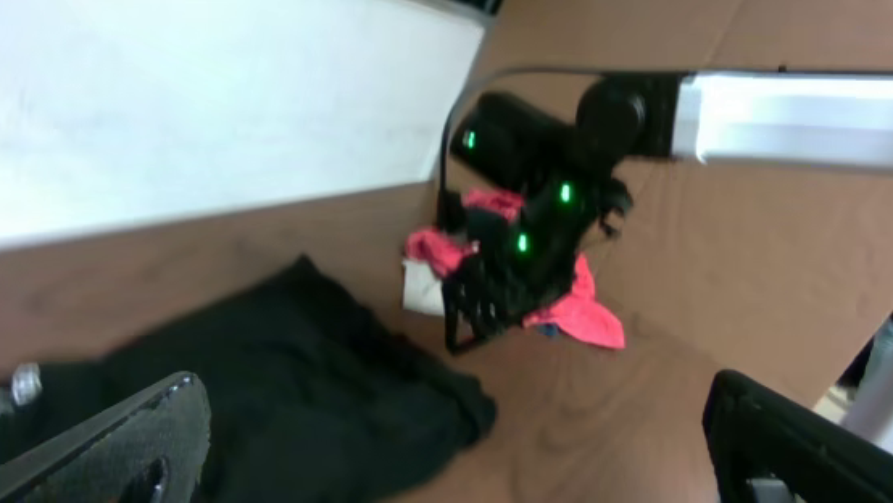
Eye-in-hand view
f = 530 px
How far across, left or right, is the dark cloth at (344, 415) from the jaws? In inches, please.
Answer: left: 3.8in
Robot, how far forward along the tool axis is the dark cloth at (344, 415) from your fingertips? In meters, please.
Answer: 0.286m
